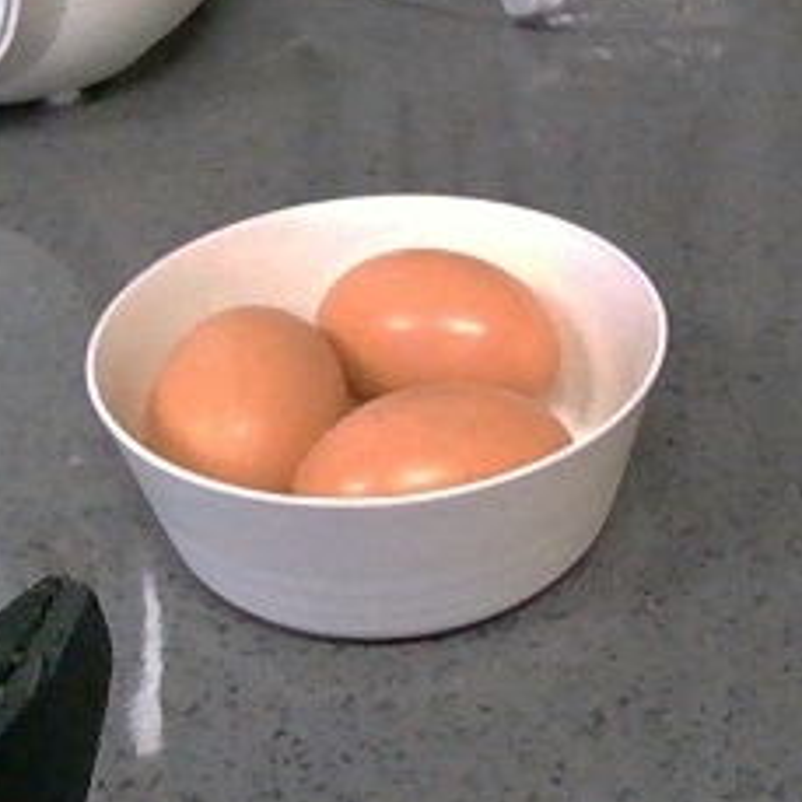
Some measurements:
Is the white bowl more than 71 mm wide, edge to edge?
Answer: Yes
